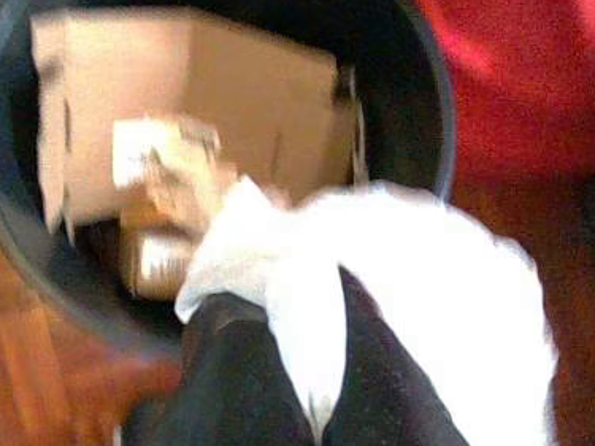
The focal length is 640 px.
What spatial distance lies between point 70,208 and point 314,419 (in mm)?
444

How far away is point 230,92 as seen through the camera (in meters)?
0.496

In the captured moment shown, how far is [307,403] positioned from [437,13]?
0.411 meters

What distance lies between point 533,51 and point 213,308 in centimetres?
42.8

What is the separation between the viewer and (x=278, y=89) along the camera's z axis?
0.483 m

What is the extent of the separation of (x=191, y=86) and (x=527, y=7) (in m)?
0.249

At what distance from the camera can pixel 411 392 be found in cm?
6.3

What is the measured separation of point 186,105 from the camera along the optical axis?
1.672 ft

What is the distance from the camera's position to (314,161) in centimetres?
49.8

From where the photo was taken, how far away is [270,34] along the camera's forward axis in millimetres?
492

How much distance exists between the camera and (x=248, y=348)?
6.4 cm

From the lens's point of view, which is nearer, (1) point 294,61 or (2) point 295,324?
(2) point 295,324

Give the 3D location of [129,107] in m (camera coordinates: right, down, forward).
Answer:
(-0.132, -0.090, 0.497)

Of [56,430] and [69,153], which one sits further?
[56,430]

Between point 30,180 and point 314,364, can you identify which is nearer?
point 314,364

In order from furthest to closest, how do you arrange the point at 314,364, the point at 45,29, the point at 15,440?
the point at 15,440 → the point at 45,29 → the point at 314,364

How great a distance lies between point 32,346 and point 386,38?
45.4 cm

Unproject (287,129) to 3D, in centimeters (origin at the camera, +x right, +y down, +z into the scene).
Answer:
(-0.8, -7.1, 49.3)

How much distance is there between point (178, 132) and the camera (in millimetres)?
508

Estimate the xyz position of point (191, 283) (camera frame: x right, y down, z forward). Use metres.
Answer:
(-0.016, 0.009, 0.096)

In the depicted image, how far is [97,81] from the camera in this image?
0.469 meters

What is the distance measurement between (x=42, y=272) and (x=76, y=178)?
133 millimetres

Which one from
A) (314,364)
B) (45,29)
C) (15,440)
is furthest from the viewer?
(15,440)
